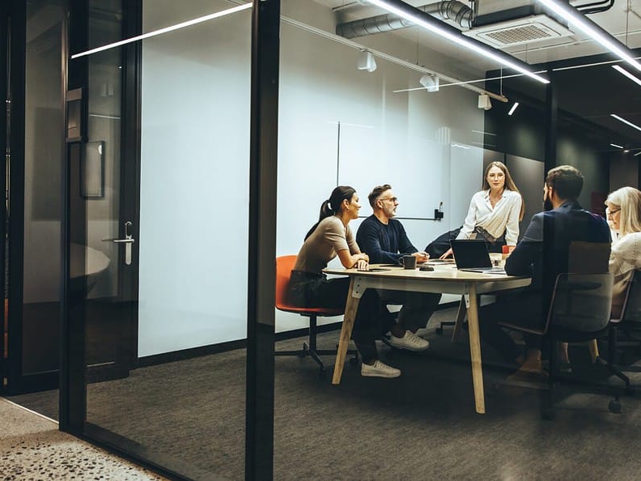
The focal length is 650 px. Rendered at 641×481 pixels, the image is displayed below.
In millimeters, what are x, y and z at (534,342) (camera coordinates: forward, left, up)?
(1755, -563, -268)

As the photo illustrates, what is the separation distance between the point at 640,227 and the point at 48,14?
3.66 metres

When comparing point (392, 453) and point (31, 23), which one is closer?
point (392, 453)

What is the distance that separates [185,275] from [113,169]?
0.82 meters

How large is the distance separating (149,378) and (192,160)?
0.99 m

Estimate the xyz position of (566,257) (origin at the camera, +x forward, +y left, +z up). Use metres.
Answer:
(1.69, -0.62, -0.04)

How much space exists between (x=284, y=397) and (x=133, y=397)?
3.06ft

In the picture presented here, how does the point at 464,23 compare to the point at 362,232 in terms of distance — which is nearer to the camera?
the point at 464,23

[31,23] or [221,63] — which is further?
[31,23]

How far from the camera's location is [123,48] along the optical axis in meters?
3.07

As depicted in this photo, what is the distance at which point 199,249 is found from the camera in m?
2.62

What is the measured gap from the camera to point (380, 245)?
2.18m

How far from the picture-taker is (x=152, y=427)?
293 cm

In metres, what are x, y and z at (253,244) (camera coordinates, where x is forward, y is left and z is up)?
(2.50, 0.26, -0.01)

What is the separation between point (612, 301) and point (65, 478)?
2334mm

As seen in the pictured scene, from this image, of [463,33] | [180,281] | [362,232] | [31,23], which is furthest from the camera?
[31,23]

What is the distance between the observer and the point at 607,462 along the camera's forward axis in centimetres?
165

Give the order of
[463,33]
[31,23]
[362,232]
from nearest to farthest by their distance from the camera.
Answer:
[463,33] → [362,232] → [31,23]

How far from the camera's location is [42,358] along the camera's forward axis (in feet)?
13.6

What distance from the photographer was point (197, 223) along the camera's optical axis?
2.63m

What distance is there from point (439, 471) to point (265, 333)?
82 centimetres

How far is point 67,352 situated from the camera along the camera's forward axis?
336 cm

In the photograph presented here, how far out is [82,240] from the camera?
132 inches
